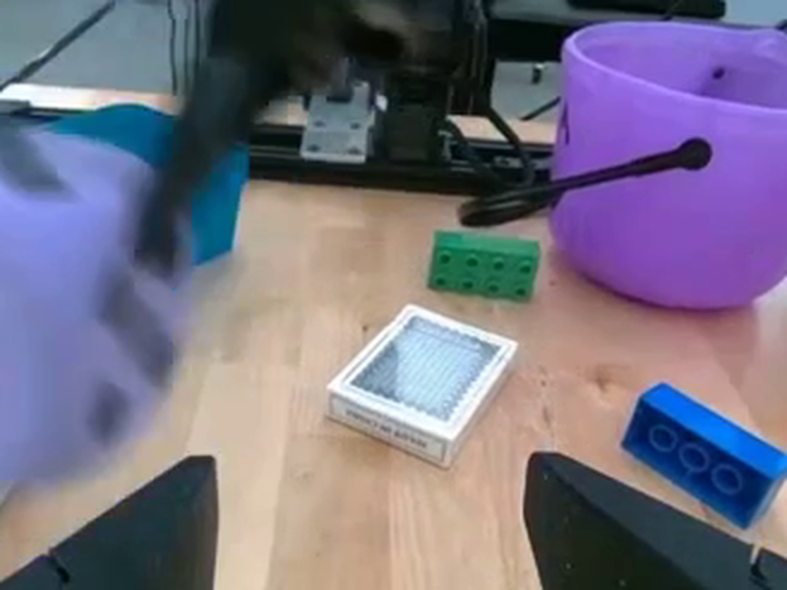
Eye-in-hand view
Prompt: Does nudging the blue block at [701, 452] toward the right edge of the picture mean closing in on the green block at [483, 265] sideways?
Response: no

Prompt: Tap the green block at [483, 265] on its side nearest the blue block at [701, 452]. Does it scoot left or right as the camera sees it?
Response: left

